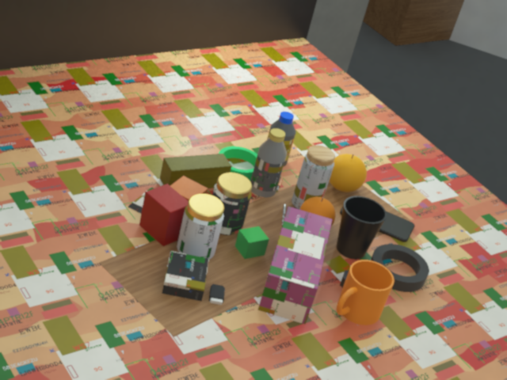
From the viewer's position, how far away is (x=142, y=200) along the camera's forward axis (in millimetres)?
1738

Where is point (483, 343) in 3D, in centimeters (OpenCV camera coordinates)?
(41.2, 27.6, 161.5)

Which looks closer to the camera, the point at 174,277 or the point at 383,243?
the point at 174,277

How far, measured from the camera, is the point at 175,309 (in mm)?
1515

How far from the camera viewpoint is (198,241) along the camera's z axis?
1.592 meters

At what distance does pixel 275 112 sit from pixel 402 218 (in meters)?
0.432

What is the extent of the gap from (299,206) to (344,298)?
324mm

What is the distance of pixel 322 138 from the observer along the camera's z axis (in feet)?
6.805

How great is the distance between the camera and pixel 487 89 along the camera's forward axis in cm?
443.2

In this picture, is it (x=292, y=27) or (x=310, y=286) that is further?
(x=292, y=27)

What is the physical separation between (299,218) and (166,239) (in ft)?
0.804

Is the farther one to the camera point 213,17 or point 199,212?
point 213,17

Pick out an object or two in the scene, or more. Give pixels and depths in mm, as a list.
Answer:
- jar [314, 174]: 1764 mm
- cup [357, 230]: 1682 mm

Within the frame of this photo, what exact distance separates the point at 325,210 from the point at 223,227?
0.202 m

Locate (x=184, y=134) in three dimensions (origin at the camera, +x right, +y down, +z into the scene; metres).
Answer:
(-0.149, -0.122, 1.965)

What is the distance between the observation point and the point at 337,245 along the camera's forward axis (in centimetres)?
174.5

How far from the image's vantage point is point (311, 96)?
7.319 feet

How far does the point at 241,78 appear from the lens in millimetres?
2225
